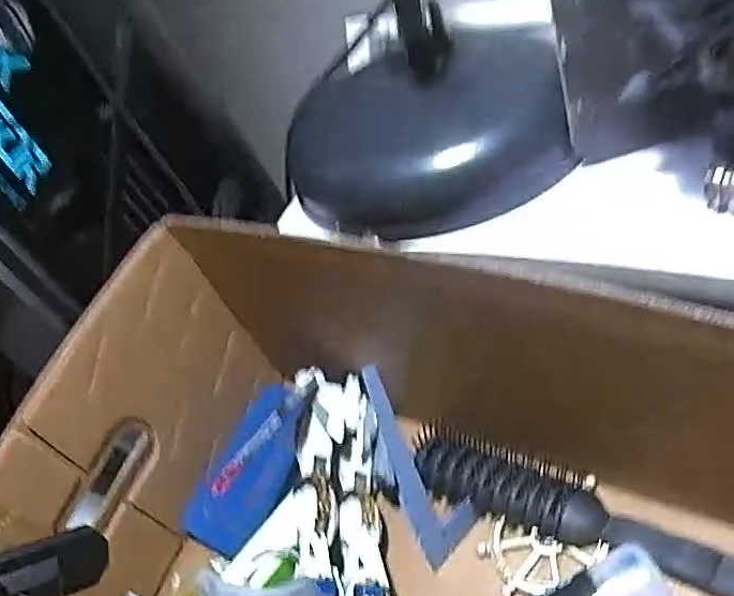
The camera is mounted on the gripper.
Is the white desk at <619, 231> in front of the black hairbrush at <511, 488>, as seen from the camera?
Yep.

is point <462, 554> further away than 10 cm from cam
Yep.

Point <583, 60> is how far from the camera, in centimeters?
23.0

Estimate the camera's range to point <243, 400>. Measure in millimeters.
425

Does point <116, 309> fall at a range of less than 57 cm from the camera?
Yep.

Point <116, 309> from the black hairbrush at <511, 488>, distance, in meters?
0.229

